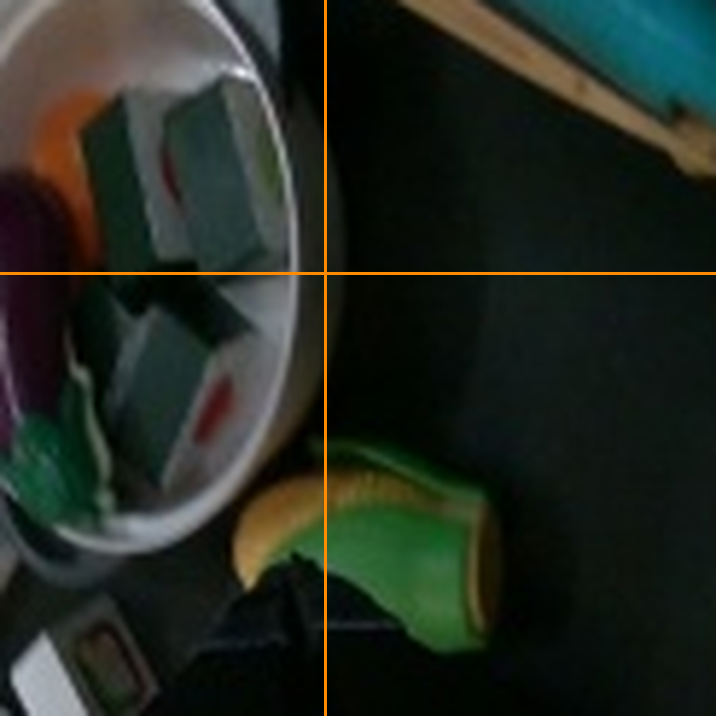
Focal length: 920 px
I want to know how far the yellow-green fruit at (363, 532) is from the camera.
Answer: 0.228 meters
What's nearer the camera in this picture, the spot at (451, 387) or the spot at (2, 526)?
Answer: the spot at (451, 387)
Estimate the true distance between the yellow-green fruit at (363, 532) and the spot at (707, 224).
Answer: 0.096 meters
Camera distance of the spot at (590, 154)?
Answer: 0.232 meters
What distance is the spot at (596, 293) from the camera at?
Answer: 0.234 meters
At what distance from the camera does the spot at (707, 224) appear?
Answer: 0.226 meters
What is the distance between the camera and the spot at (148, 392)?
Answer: 0.238 meters
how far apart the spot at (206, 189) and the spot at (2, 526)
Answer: 0.118 meters
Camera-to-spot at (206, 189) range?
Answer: 0.237 meters
